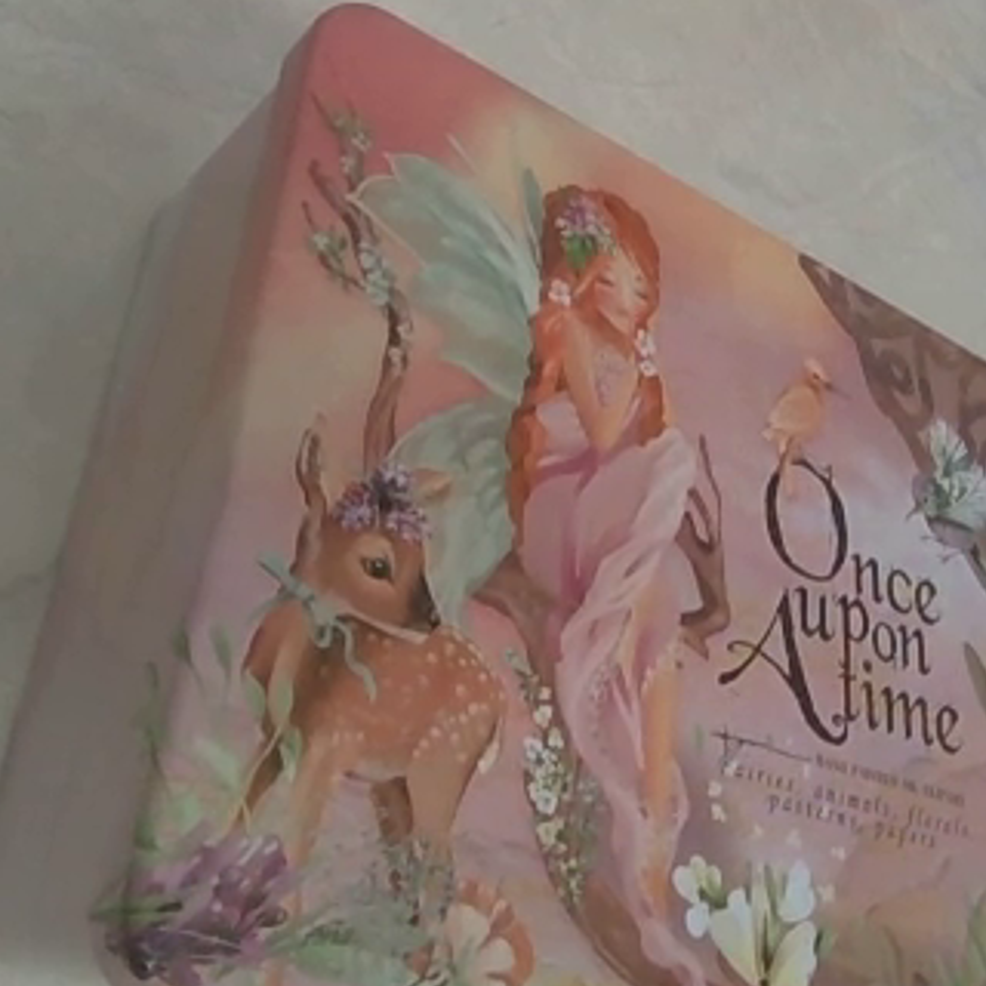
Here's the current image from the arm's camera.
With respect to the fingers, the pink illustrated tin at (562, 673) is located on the right.
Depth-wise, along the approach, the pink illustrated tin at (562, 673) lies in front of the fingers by 9.8 centimeters.
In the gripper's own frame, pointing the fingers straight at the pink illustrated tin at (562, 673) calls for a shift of 2.0 centimeters to the right and 6.5 centimeters down.
